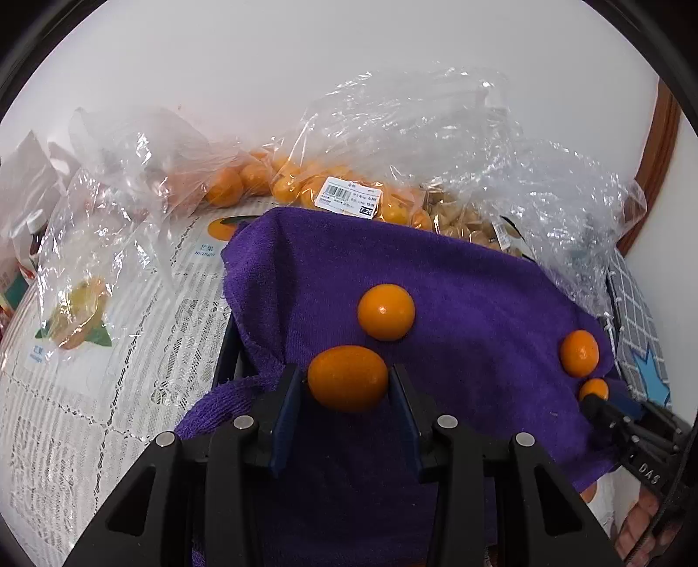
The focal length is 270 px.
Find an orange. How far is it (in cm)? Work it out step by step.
Position in the image: (386, 308)
Edge pixels: (357, 312), (415, 312)
Apparent size = 415 - 357 = 58 px
Real size ≈ 3.4 cm
Distance = focal length * real size / apparent size = 270 * 3.4 / 58 = 15.8 cm
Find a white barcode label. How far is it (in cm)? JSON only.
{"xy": [347, 197], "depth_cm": 24.3}
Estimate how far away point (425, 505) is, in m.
0.101
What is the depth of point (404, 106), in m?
0.232
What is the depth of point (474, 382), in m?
0.157
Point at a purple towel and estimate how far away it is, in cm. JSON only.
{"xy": [347, 503], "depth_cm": 9.8}
